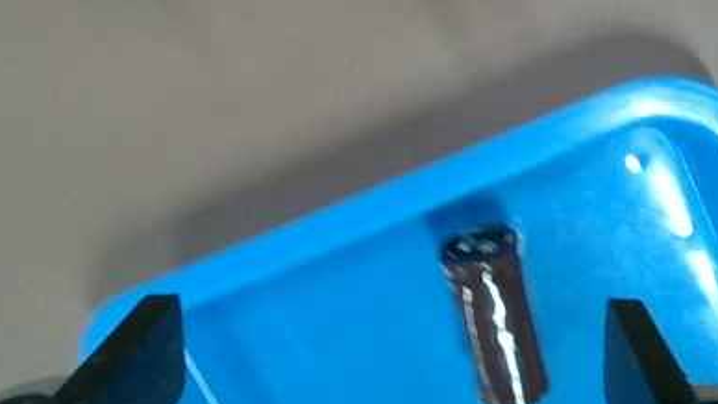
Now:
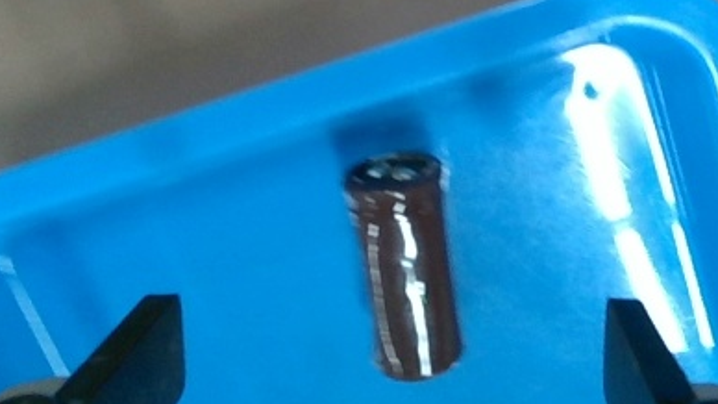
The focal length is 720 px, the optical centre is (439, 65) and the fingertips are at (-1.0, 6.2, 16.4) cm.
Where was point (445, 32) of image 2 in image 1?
[511, 140]
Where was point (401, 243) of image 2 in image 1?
[491, 303]
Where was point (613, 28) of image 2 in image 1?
[644, 117]
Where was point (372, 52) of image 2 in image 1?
[456, 160]
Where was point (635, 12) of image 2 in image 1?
[660, 104]
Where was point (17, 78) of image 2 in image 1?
[177, 191]
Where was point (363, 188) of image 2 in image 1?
[456, 261]
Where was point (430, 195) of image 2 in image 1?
[510, 261]
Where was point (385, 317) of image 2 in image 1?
[483, 363]
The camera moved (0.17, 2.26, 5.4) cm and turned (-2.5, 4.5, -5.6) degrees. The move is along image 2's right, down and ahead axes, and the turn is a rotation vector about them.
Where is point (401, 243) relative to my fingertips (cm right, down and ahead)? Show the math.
In image 1: (491, 303)
Lens distortion: small
Corrected for the turn = (491, 303) rotated by (2.5, -4.5, 5.6) degrees = (413, 269)
Shift in y = 269 - 243 = 26 px
Pixels from centre = 269 - 65 = 204 px
Depth = (focal length × move down - pixels from centre × move ahead) / shift = (720 × 2.26 - 204 × 5.4) / 26 = (1627.2 - 1101.6) / 26 = 525.6 / 26 = 20.2 cm
Right of the camera = (x - centre x) × depth / focal length = (401 - 439) × 20.2 / 720 = -1.1 cm
Down from the camera = (y - centre y) × depth / focal length = (243 - 65) × 20.2 / 720 = 5.0 cm
From the fingertips = (right, down, depth) - fingertips = (-1.1, 5.0, 20.2) - (-1.0, 6.2, 16.4) = (-0.1, -1.2, 3.8) cm
If I closed now, would that point be between the fingertips? no
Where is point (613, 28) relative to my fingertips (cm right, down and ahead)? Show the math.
In image 1: (644, 117)
Lens distortion: small
Corrected for the turn = (644, 117) rotated by (2.5, -4.5, 5.6) degrees = (579, 101)
Shift in y = 101 - 28 = 73 px
Pixels from centre = 101 - 65 = 36 px
Depth = (focal length × move down - pixels from centre × move ahead) / shift = (720 × 2.26 - 36 × 5.4) / 73 = (1627.2 - 194.4) / 73 = 1432.8 / 73 = 19.6 cm
Right of the camera = (x - centre x) × depth / focal length = (613 - 439) × 19.6 / 720 = 4.7 cm
Down from the camera = (y - centre y) × depth / focal length = (28 - 65) × 19.6 / 720 = -1.0 cm
From the fingertips = (right, down, depth) - fingertips = (4.7, -1.0, 19.6) - (-1.0, 6.2, 16.4) = (5.7, -7.2, 3.2) cm
If I closed now, would that point be between the fingertips? no
